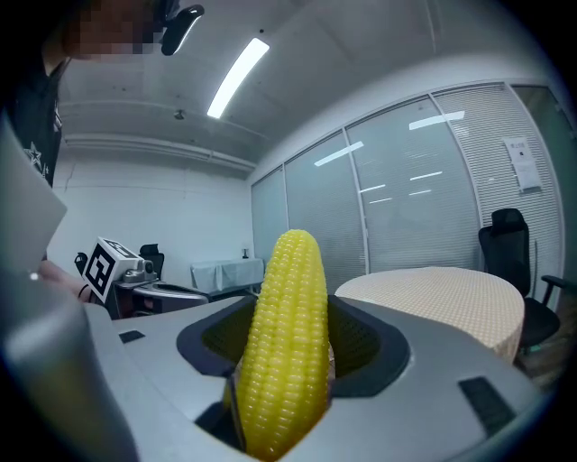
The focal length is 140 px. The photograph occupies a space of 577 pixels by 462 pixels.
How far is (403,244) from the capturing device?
1.011 meters

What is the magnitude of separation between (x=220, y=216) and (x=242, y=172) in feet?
3.697

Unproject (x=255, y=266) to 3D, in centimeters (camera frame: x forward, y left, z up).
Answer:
(240.1, 62.6, -67.5)

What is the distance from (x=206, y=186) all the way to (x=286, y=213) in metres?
1.741

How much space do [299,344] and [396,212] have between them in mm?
1394

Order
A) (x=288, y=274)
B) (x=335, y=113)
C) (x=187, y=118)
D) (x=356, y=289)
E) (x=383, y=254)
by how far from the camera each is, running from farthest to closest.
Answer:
(x=187, y=118) → (x=335, y=113) → (x=383, y=254) → (x=356, y=289) → (x=288, y=274)

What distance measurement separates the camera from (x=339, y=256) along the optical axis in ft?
4.800

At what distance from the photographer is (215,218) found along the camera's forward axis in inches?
97.13

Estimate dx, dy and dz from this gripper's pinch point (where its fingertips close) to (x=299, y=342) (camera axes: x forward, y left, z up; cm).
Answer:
(-3.7, -1.3, -1.6)

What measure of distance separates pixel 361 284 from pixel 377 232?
2.097 feet

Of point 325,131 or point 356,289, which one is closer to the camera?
point 356,289

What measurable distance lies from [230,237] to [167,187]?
5.088ft

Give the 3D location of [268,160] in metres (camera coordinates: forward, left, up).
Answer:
(2.414, 0.413, 1.319)

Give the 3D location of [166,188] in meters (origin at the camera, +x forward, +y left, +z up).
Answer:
(1.919, 2.239, 0.752)

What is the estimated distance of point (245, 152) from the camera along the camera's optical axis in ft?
9.087

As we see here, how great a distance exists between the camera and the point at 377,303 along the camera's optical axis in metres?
0.515

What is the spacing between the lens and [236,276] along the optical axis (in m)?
2.109

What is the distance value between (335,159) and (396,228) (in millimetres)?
1012

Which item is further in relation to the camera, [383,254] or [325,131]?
[325,131]

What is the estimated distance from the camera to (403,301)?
1.524 feet

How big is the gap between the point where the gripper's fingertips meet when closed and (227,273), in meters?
2.235

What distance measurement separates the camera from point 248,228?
2.822 metres

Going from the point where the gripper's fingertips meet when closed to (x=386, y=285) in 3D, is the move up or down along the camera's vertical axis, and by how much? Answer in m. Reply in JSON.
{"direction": "down", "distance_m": 0.285}

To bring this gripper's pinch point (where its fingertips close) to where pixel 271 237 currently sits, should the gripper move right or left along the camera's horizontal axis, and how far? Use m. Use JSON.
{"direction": "left", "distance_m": 0.305}

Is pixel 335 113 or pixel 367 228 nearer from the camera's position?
pixel 367 228

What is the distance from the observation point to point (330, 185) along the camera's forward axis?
1.529m

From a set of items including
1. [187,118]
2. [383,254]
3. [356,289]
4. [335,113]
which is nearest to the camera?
[356,289]
